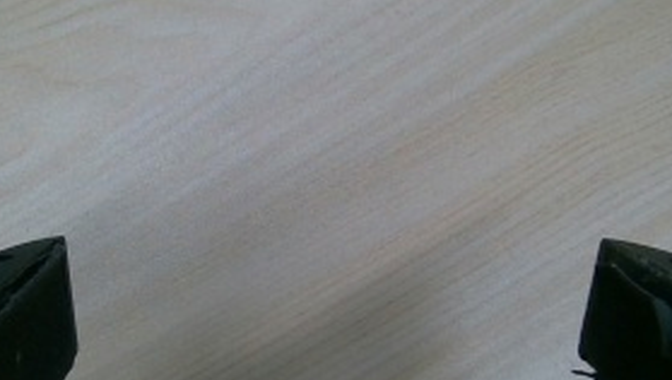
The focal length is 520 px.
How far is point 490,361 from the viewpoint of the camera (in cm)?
13.0

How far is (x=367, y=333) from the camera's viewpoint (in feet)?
0.42

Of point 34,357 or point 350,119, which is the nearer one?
point 34,357

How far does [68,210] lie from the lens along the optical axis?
0.417ft

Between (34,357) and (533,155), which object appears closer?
(34,357)

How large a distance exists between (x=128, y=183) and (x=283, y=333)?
55 mm

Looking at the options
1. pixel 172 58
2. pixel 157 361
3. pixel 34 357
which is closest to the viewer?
pixel 34 357

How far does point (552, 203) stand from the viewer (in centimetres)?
14.3

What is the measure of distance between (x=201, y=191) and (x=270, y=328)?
0.129ft

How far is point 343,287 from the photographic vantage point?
0.429ft

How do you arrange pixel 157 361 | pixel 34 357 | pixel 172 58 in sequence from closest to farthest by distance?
1. pixel 34 357
2. pixel 157 361
3. pixel 172 58

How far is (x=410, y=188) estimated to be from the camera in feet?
0.46

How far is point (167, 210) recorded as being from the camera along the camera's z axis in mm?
130

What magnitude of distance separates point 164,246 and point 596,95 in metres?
0.12

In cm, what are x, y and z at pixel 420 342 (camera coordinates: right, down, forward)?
(2.0, 3.8, 12.9)

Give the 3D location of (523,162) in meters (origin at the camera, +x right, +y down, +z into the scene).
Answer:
(0.049, -0.007, 0.146)

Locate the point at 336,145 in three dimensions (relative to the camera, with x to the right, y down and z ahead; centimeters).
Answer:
(0.0, -1.2, 14.1)

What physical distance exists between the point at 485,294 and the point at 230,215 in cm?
6.8

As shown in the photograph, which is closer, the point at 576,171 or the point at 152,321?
the point at 152,321

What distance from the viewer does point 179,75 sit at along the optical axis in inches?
5.54

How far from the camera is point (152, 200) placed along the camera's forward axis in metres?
0.13

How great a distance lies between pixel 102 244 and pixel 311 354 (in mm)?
59

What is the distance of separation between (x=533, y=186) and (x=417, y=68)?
0.04 m
